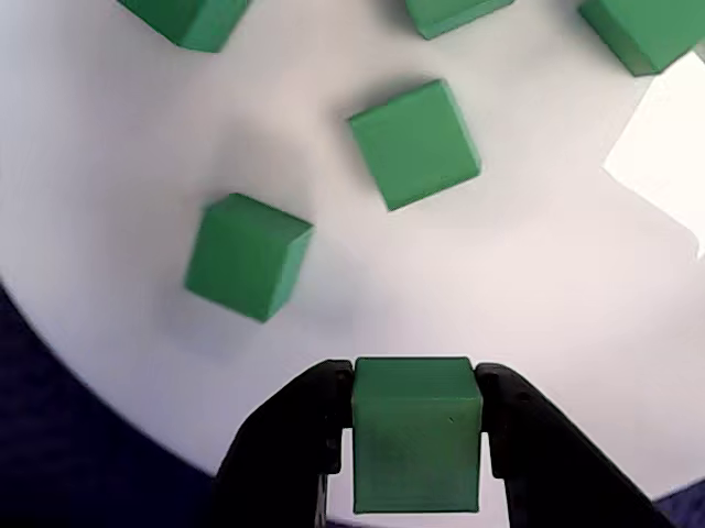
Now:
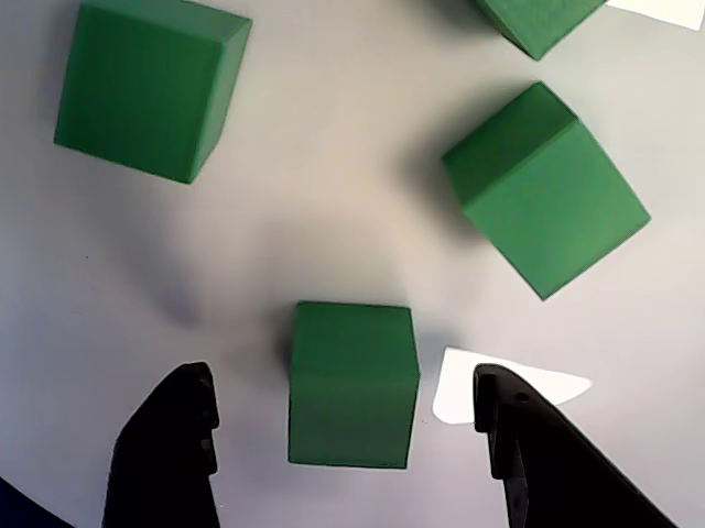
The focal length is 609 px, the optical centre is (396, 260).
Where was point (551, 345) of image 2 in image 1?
[410, 317]
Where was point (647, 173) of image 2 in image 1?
[513, 198]
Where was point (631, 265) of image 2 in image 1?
[488, 270]
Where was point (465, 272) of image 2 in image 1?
[360, 231]
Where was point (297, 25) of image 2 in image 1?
[308, 34]
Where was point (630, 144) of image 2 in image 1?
[504, 172]
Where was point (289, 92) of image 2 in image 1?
[289, 74]
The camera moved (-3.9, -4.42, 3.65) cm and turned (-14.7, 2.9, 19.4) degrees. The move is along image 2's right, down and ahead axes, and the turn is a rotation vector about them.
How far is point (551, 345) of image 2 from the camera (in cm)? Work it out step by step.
In image 1: (410, 317)
Lens distortion: small
Without the rotation = (410, 317) rotated by (14.7, -2.9, -19.4) degrees = (371, 160)
Disparity in y = 160 - 345 = -185 px
Pixels from centre = 160 - 260 = -100 px
Depth = (focal length * move down - pixels from centre * move ahead) / disparity = (609 * (-4.42) - (-100) * 3.65) / (-185) = (-2691.78 - (-365)) / (-185) = -2326.78 / (-185) = 12.6 cm
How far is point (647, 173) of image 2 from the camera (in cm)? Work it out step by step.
In image 1: (513, 198)
Lens distortion: too large to triangulate
Depth ~ 10.6 cm
